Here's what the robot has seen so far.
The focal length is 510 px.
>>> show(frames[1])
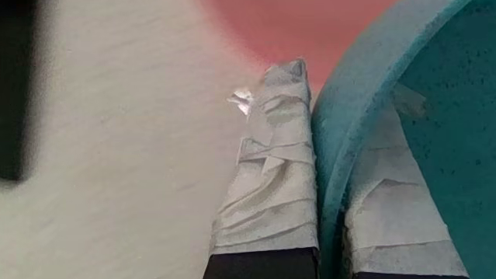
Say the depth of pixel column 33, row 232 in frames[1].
372 millimetres.
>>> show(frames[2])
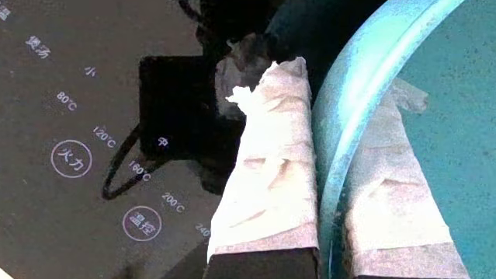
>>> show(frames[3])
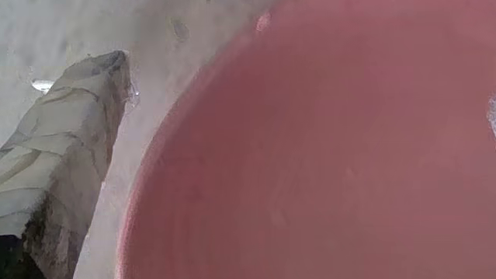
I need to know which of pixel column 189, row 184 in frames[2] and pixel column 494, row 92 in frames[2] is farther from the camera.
Pixel column 189, row 184 in frames[2].
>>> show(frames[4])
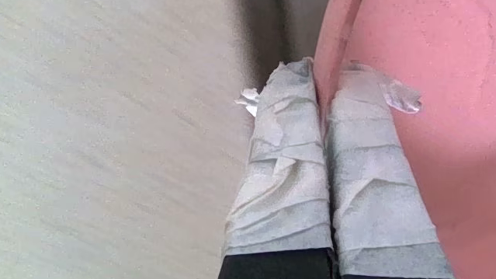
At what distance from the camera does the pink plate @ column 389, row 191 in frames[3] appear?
160 millimetres.
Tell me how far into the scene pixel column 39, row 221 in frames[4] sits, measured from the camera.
258 millimetres.
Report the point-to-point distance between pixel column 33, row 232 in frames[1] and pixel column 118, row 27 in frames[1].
159 millimetres.
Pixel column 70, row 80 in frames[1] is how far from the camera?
360 millimetres.
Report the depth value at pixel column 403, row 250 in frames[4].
81 millimetres.
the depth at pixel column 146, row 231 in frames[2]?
168 millimetres.
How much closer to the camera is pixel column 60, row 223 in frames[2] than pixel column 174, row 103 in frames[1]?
202 millimetres.
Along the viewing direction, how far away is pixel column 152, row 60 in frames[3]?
134 millimetres.
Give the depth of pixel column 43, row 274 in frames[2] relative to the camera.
161 millimetres.
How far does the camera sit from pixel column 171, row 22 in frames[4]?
238 millimetres.
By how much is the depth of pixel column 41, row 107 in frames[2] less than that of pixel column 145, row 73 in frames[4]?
82 millimetres.
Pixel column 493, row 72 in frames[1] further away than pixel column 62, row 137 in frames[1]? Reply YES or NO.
NO.
